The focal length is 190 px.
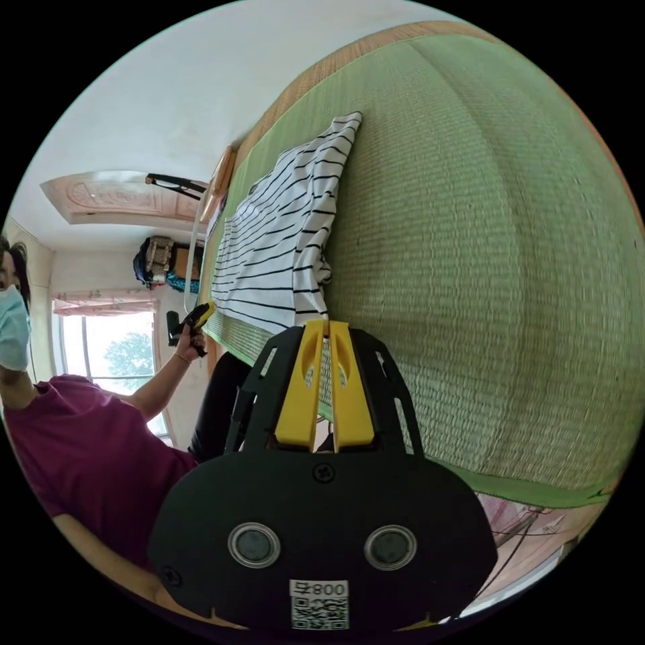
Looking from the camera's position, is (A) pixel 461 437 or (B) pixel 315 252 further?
(B) pixel 315 252

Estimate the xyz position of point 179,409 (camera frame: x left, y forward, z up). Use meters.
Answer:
(2.780, 2.763, -1.501)

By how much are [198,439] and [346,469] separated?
61.5 cm

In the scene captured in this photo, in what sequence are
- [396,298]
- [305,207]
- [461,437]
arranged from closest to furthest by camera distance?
[461,437]
[396,298]
[305,207]

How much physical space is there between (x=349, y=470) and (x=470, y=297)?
0.458 feet

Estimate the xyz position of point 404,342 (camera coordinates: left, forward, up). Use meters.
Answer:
(-0.068, 0.156, -0.011)

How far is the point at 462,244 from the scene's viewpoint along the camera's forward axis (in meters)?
0.118

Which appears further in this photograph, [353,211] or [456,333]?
[353,211]

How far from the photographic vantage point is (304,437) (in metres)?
0.060

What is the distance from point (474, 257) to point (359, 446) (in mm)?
150

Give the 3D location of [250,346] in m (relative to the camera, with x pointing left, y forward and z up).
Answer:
(0.164, 0.391, -0.035)

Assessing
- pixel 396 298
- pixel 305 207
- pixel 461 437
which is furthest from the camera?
pixel 305 207

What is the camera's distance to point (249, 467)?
44 millimetres

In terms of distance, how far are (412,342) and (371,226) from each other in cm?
12.8

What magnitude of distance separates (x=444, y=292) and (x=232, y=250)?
54.4 cm

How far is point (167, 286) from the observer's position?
8.027ft

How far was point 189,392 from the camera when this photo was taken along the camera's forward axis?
288.1cm

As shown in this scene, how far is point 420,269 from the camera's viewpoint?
146mm

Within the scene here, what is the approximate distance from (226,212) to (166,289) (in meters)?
2.800

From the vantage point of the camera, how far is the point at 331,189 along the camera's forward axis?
0.191 m

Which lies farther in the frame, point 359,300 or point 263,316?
point 263,316

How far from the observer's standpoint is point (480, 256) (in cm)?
10.9

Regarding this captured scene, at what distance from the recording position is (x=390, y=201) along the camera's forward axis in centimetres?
16.4
